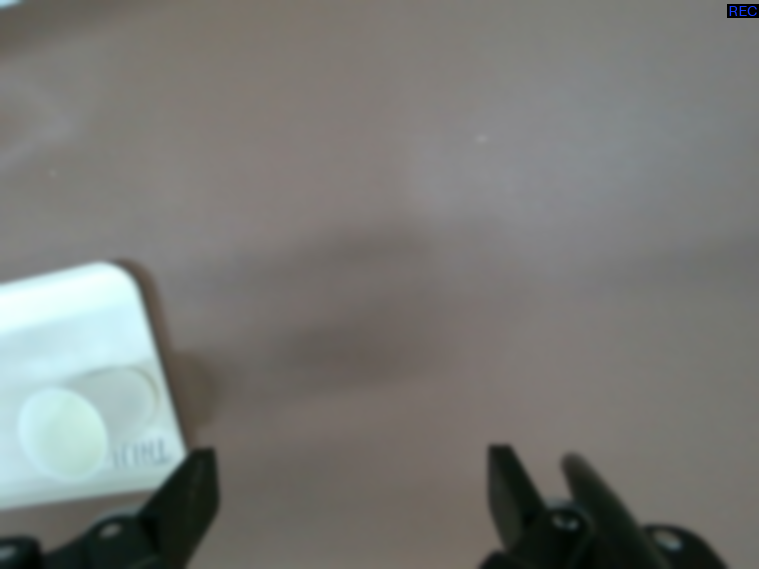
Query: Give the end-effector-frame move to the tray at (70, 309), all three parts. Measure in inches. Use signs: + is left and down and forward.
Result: [11.0, -0.3, 10.5]
